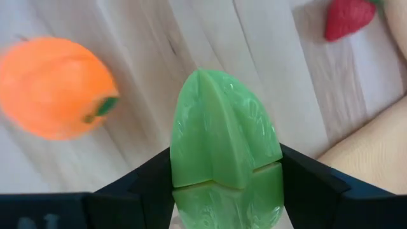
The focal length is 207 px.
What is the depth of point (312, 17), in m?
0.165
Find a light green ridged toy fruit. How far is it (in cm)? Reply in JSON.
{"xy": [221, 146], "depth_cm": 8.2}
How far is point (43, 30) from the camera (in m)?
0.128
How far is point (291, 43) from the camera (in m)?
0.165
